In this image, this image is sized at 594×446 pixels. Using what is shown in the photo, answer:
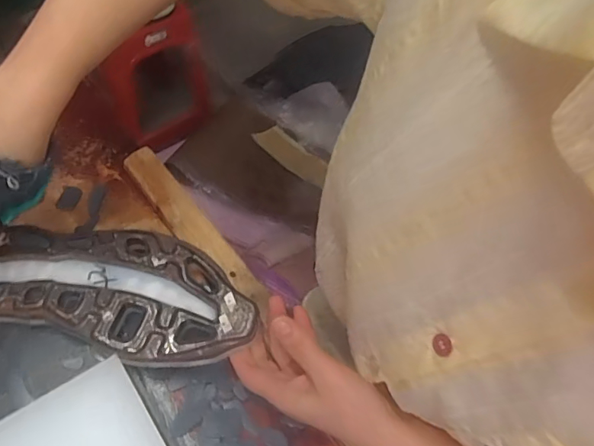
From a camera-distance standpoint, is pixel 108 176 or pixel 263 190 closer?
pixel 108 176

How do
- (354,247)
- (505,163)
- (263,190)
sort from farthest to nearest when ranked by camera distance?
1. (263,190)
2. (354,247)
3. (505,163)

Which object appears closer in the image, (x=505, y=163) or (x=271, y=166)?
(x=505, y=163)

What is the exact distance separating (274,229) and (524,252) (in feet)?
3.600

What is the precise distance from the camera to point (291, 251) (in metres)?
1.286

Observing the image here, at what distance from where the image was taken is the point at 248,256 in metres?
1.256

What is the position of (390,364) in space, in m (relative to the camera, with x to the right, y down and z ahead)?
(0.053, 0.085, 0.305)

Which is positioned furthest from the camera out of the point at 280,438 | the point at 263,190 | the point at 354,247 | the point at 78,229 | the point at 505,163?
the point at 263,190

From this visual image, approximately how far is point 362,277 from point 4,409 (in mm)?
308

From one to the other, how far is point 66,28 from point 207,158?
107.8 centimetres

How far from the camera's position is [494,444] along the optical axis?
0.269 meters

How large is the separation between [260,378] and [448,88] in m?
0.251

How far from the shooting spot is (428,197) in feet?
0.798

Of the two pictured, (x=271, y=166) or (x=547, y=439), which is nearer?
(x=547, y=439)

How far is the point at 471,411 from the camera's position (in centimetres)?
27.3

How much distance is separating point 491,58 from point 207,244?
0.316 meters

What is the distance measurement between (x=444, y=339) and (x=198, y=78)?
5.092 feet

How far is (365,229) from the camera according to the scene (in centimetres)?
27.3

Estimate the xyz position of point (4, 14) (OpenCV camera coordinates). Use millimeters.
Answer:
(-1152, -828, 1741)

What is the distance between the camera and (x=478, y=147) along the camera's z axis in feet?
0.726

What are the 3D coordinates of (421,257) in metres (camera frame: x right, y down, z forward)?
(0.060, 0.018, 0.258)

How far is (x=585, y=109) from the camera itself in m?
0.159

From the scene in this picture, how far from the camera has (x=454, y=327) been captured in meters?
0.259
